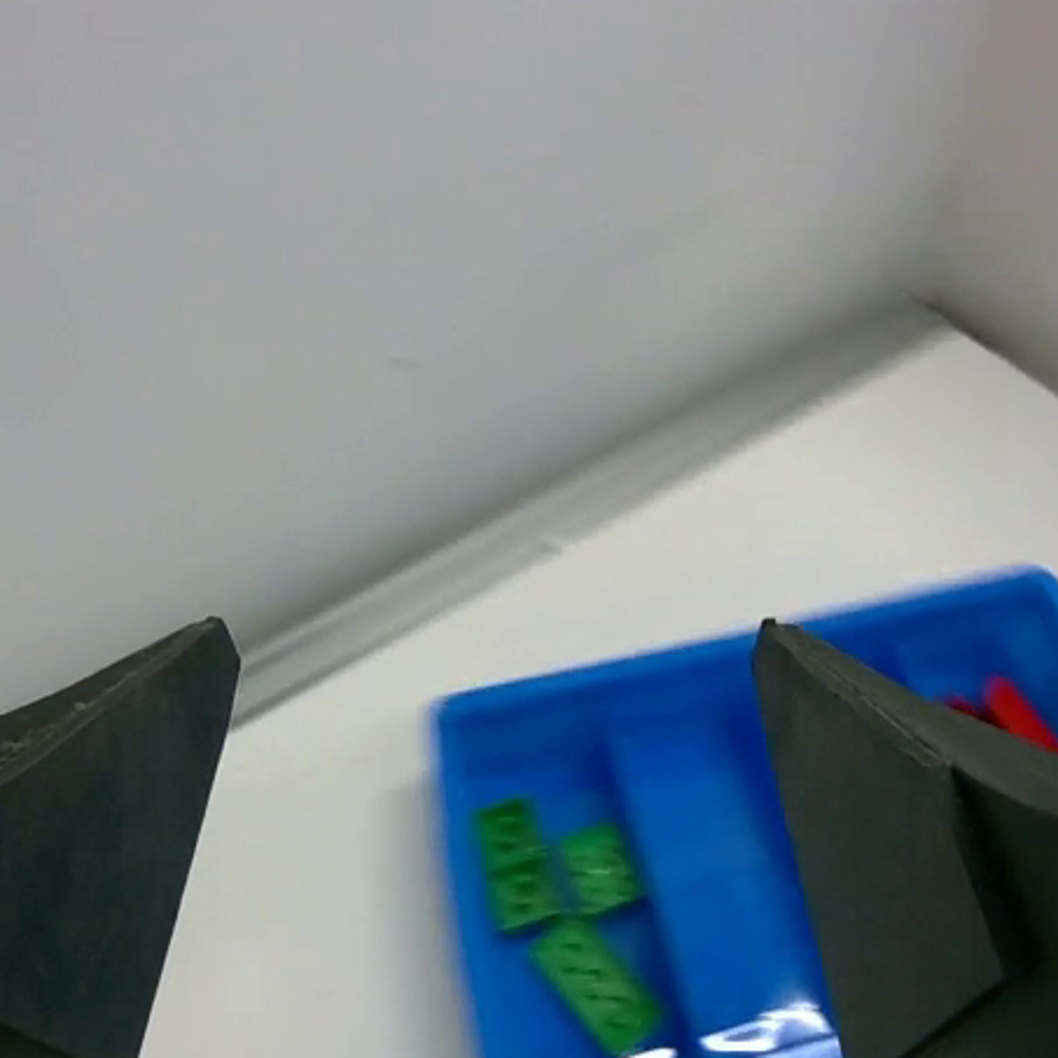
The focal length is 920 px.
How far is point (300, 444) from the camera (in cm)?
52.8
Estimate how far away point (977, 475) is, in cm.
64.8
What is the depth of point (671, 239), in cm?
59.6
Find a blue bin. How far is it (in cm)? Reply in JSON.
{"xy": [645, 743], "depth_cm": 53.1}
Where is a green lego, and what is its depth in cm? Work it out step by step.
Location: (594, 982)
Edge pixels: (550, 930), (644, 1043)
Apparent span = √((644 - 550)² + (1043 - 930)²) = 147 px
Real span ≈ 6.7 cm
Distance from the camera = focal length · real span / apparent span = 920 · 6.7 / 147 = 41.9 cm
